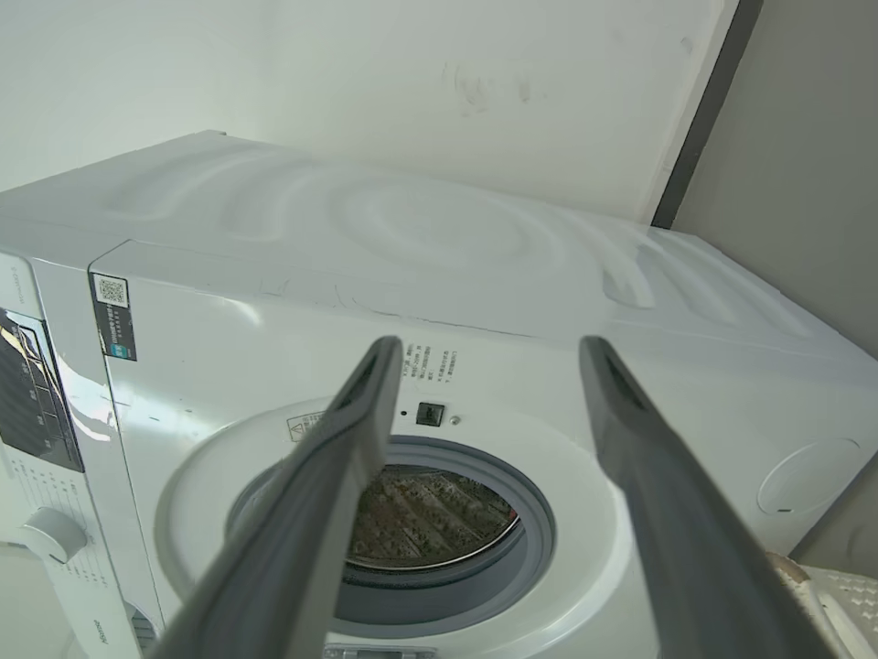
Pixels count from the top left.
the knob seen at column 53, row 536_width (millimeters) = 56
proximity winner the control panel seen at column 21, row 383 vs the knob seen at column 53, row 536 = control panel
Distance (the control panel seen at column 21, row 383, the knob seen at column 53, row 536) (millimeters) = 171
